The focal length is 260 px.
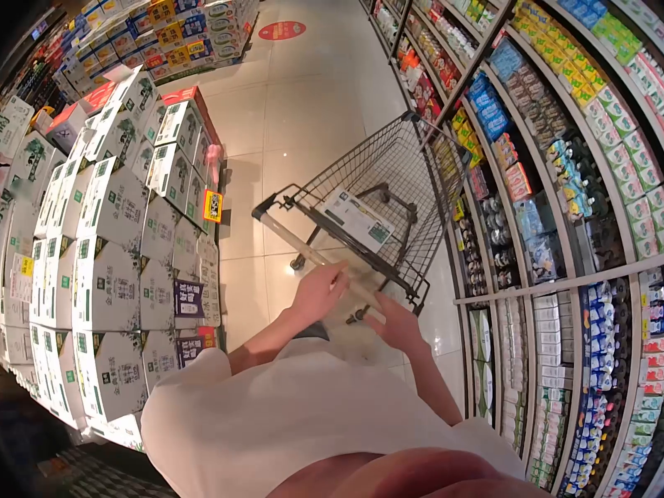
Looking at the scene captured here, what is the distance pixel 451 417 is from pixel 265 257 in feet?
4.38

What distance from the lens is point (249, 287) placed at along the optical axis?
1475 mm

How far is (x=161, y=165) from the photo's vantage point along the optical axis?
2.923 feet

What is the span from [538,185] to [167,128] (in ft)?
5.57

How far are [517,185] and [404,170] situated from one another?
1.864 feet

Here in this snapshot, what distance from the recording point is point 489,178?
117.3 centimetres

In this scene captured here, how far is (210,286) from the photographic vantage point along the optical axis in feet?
4.30

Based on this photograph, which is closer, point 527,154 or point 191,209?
point 527,154

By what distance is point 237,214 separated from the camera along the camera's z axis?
5.147 feet

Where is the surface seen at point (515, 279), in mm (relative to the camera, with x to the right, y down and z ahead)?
(898, 150, 1018)

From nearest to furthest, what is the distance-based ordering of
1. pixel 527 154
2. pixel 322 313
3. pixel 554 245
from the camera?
pixel 322 313, pixel 554 245, pixel 527 154

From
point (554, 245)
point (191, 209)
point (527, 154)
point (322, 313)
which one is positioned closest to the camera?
point (322, 313)

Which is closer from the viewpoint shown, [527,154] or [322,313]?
[322,313]

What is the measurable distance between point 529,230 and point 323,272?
0.98m

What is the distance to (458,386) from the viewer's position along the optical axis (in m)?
1.39

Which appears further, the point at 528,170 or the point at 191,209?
the point at 191,209

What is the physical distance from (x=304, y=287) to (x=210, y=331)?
2.987 ft

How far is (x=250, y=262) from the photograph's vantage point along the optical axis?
1524 mm

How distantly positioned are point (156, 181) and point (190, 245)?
0.36 metres

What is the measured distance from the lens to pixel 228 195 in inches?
62.84

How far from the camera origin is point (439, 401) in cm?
43.0

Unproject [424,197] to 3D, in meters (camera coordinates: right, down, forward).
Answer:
(0.445, -0.248, 1.163)

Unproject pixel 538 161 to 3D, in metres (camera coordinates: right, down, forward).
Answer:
(0.832, -0.363, 0.742)
